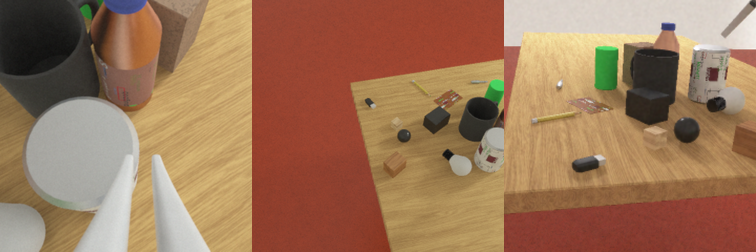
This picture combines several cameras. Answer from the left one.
Gripper-to-bulb alignment offset, please. 10.4 cm to the left / 7.1 cm down
How far are the tips of the gripper jaws from the can at pixel (78, 152)? Roughly 4.5 cm
Horizontal and vertical move so the jaws point at the mug? 11.5 cm to the left / 5.9 cm up
Left or right of the claw is the box at pixel (177, 28)? Right
Q: how far are the fingertips from the bottle? Roughly 9.3 cm
how far forward along the gripper's axis is the box at pixel (177, 28) relative to the finger tips Roughly 12.9 cm
tcp to the bulb along the approach axis, how far Roughly 4.2 cm
